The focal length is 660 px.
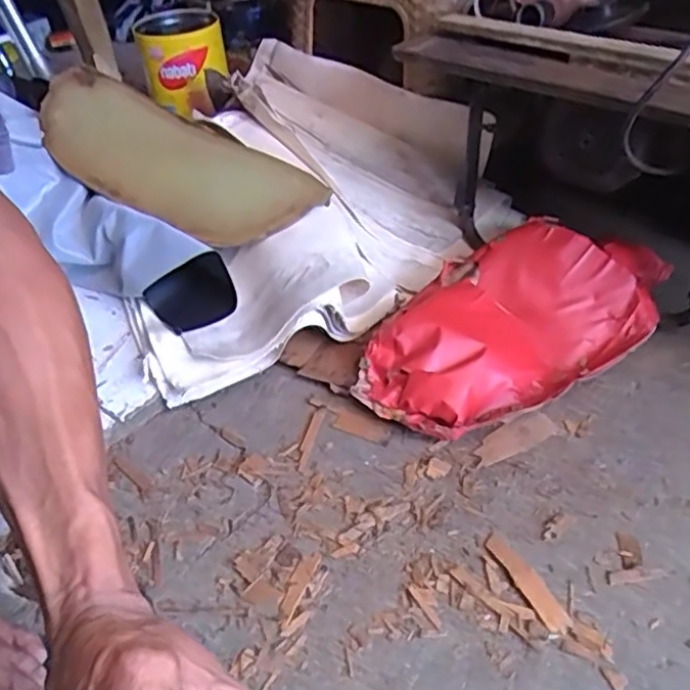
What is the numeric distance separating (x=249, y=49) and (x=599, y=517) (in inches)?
37.29

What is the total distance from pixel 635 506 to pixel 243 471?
1.102ft

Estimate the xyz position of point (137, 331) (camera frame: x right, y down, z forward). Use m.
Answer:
(-0.229, -0.015, 0.727)

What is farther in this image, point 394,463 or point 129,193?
point 129,193

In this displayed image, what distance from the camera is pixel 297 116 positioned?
96.4 centimetres

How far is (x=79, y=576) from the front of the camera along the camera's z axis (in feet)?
0.998

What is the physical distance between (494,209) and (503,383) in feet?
1.048

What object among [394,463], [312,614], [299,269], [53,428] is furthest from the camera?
[299,269]

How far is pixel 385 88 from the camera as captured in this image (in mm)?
913

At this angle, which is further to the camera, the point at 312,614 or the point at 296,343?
the point at 296,343

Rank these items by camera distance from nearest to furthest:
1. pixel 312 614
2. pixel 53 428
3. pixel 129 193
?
pixel 53 428 < pixel 312 614 < pixel 129 193

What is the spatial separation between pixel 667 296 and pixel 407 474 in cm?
46.4

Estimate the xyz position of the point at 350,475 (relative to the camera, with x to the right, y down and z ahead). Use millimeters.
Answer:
(5, 117, 588)

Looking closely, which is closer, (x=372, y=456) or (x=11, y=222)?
(x=11, y=222)

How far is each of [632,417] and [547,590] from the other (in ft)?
0.691

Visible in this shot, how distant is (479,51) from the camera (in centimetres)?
70.6

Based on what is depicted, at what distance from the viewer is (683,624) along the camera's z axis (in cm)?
47.2

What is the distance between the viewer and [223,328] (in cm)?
69.3

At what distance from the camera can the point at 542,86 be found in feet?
2.086

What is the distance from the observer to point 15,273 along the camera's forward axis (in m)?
0.350

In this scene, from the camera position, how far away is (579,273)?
2.277 ft

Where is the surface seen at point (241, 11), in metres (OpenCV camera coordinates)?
(-0.174, -0.561, 1.109)

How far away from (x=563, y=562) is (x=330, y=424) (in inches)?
9.43
